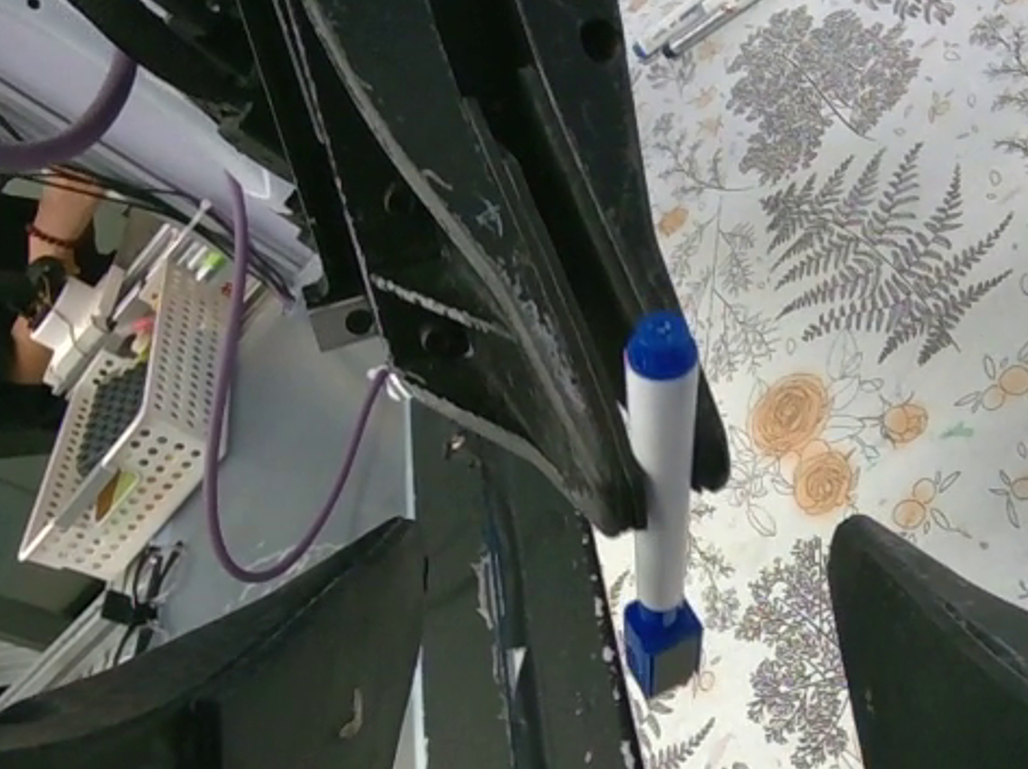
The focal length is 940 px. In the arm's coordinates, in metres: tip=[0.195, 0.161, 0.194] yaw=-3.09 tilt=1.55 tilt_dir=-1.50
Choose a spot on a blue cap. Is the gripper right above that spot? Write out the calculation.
Blue cap: pixel (659, 355)
Going straight down, the gripper lands at: (627, 530)
Gap right in the picture ~ 0.026 m
Gap up in the picture ~ 0.005 m
Picture right, in the arm's axes = (cos(yaw), sin(yaw)) = (cos(-3.09), sin(-3.09)) = (-0.999, -0.052)
Picture up, in the arm's axes = (-sin(yaw), cos(yaw)) = (0.052, -0.999)
Move = gap right * picture right + gap up * picture up = 0.026 * (-0.999, -0.052) + 0.005 * (0.052, -0.999) = (-0.026, -0.006) m
New position = tip + move = (0.195, 0.161) + (-0.026, -0.006) = (0.169, 0.155) m
Distance to move = sqrt((-0.026)**2 + (-0.006)**2) = 0.027 m
Lined up (within 0.02 m)? 0.027 >= 0.02, so no
